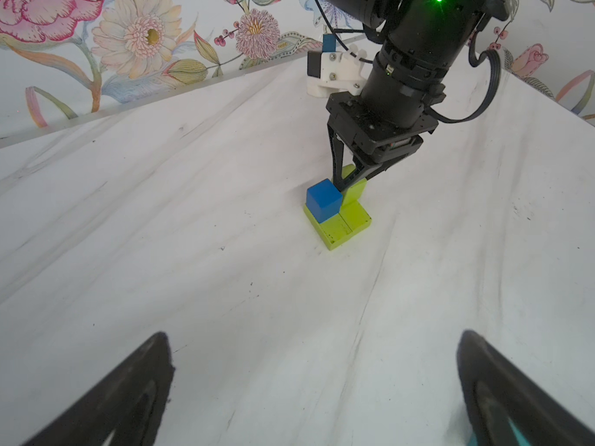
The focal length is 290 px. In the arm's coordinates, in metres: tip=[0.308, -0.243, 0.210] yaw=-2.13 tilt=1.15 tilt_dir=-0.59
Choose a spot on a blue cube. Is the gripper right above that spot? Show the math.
Blue cube: at (323, 201)
Going straight down, the gripper lands at: (298, 407)
Error right in the image ≈ 0.022 m
Error up in the image ≈ 0.168 m
Image right, in the arm's axes = (cos(yaw), sin(yaw)) = (cos(-2.13), sin(-2.13)) = (-0.531, -0.848)
Image up, in the arm's axes = (-sin(yaw), cos(yaw)) = (0.848, -0.531)
Move = error right × image right + error up × image up = 0.022 × (-0.531, -0.848) + 0.168 × (0.848, -0.531) = (0.131, -0.108) m
Goal = tip + move = (0.308, -0.243) + (0.131, -0.108) = (0.439, -0.351) m
Length of the move = √(0.131² + (-0.108)²) = 0.170 m
Lined up (within 0.02 m)? 0.170 ≥ 0.02, so no
